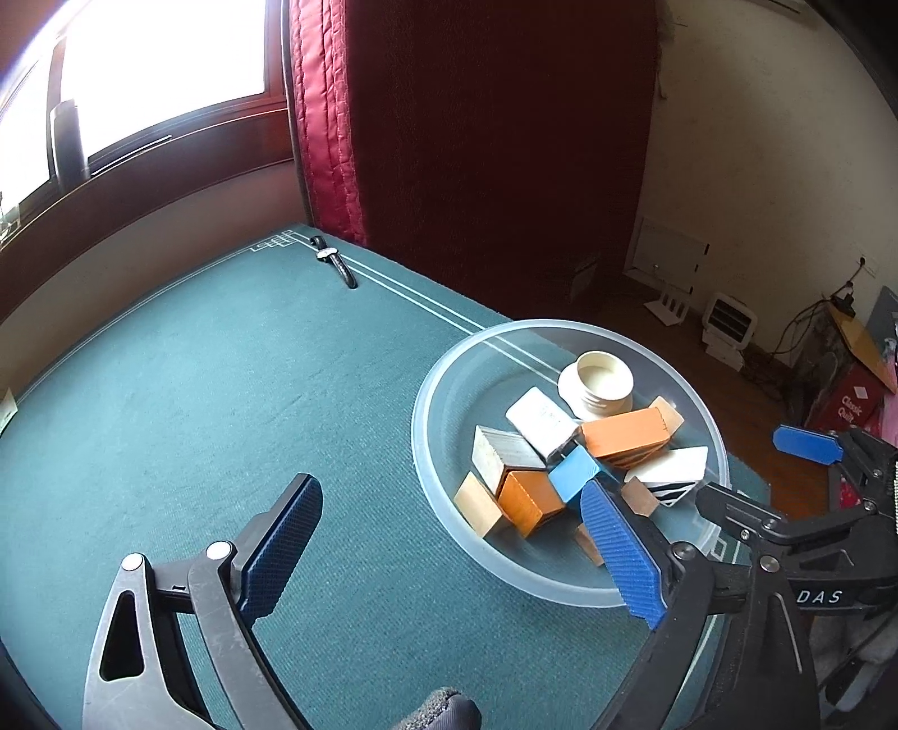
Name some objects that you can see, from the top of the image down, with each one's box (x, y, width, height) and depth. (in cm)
black wristwatch: [310, 235, 48, 54]; 40.6 cm
clear plastic bowl: [411, 320, 319, 288]; 26.6 cm
white block: [506, 387, 73, 72]; 21.9 cm
natural wooden block: [649, 395, 36, 42]; 22.1 cm
orange wooden block: [581, 408, 89, 56]; 20.9 cm
natural wooden block: [472, 426, 72, 70]; 18.1 cm
blue block: [548, 445, 53, 61]; 19.4 cm
white block: [624, 446, 84, 43]; 18.3 cm
natural wooden block: [498, 471, 67, 67]; 16.7 cm
natural wooden block: [453, 472, 57, 66]; 17.4 cm
natural wooden block: [621, 478, 38, 39]; 18.9 cm
natural wooden block: [574, 523, 30, 44]; 17.7 cm

